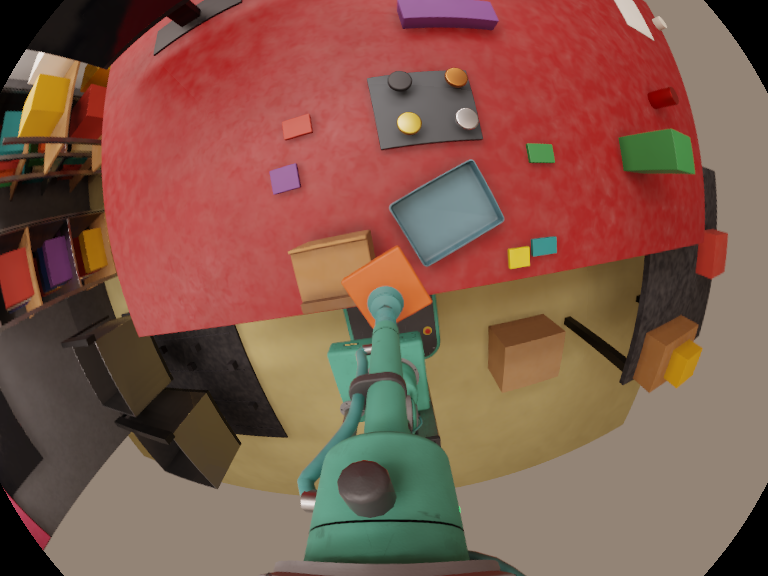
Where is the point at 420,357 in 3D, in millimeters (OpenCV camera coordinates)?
(114, 217, 784)

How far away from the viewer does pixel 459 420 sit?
1926 millimetres

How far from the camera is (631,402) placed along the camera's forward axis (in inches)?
79.06

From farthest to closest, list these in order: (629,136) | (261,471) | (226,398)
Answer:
(261,471) > (226,398) > (629,136)

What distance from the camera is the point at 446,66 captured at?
45.4cm

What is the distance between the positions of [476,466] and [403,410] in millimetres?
2918

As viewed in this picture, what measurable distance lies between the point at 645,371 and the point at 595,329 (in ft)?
3.059

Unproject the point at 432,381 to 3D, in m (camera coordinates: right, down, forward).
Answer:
(0.355, 0.685, 1.795)

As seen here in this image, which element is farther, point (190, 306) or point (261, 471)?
point (261, 471)

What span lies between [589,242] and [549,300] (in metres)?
1.206

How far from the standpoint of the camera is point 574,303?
5.270 ft

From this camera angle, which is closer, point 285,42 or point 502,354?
point 285,42

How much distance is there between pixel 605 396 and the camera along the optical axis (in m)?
1.928

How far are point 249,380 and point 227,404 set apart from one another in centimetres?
48.6

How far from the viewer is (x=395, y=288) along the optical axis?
0.226 meters

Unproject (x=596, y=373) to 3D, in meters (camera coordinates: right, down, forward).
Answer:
(2.054, 0.827, 1.820)

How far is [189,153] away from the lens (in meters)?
0.512

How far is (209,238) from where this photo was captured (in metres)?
0.586

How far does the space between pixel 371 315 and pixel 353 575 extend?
0.211 metres

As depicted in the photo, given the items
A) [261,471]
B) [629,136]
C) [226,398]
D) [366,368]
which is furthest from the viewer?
[261,471]

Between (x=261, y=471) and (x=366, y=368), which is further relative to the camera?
(x=261, y=471)

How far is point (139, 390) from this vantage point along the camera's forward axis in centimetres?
100.0

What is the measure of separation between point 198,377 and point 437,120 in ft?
8.320
